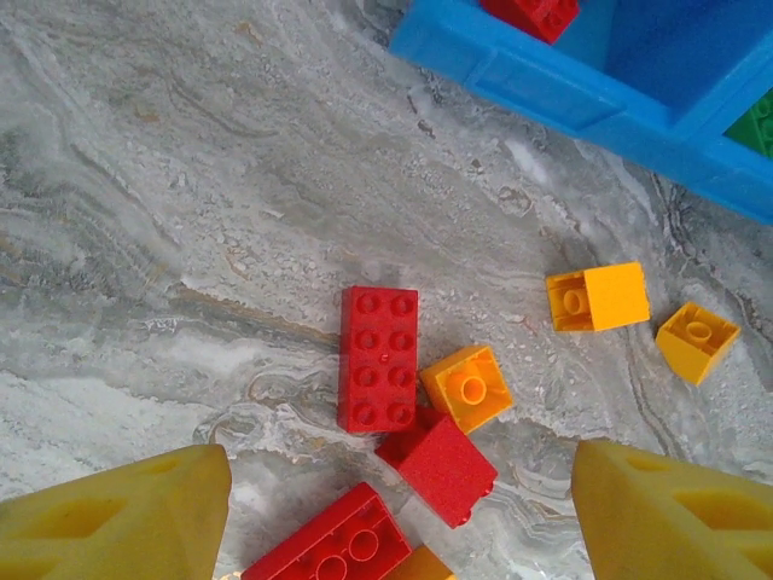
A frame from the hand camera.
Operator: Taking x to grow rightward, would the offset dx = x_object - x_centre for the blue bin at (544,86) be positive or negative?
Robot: positive
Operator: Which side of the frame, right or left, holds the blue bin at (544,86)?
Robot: right
